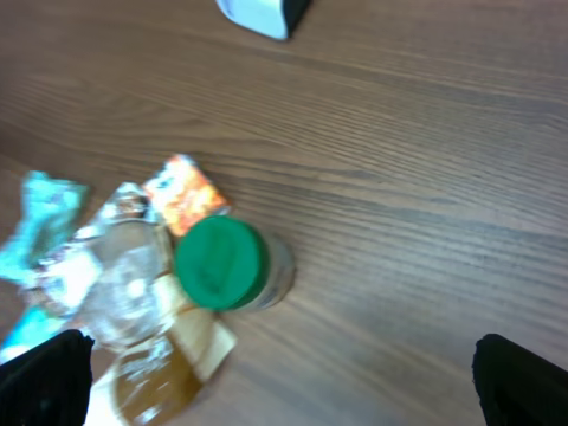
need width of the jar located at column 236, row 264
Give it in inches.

2.4

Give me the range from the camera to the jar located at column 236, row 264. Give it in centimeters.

26.0

